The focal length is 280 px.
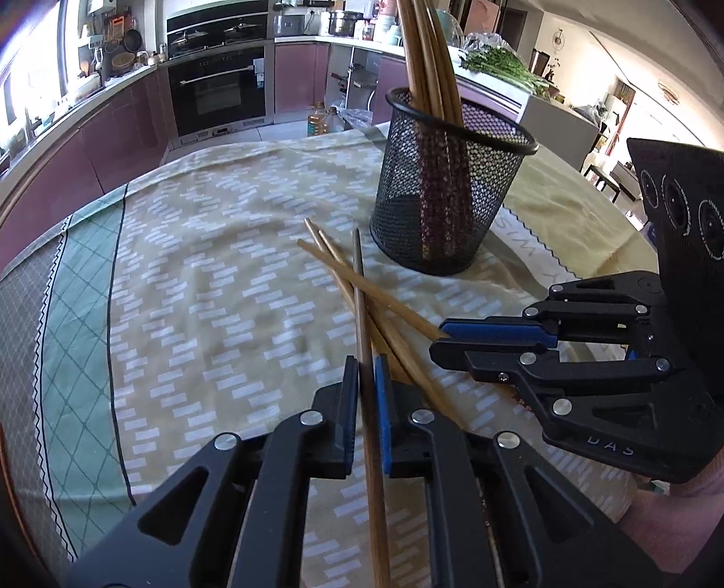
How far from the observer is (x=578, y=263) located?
0.680ft

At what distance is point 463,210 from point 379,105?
1.35 m

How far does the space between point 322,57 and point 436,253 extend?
89.10 inches

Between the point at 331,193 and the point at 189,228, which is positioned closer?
the point at 189,228

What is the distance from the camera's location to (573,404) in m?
0.07

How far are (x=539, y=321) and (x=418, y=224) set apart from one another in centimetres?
8.2

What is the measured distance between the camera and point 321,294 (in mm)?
154

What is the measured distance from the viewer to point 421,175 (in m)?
0.13

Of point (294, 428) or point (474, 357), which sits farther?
point (474, 357)

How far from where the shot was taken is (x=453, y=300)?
0.16m

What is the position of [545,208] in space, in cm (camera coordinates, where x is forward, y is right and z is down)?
(25.5, 20.3, -9.5)

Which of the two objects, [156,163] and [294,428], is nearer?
[294,428]

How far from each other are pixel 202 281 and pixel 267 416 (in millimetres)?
90

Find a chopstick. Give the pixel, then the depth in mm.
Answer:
(362, 316), 140 mm

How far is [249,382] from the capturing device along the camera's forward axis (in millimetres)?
120

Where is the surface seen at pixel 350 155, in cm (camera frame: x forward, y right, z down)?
(25.3, -1.5, -13.6)

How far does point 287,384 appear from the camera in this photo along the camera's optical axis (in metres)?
0.12

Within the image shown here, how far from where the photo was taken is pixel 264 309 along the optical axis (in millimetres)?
144
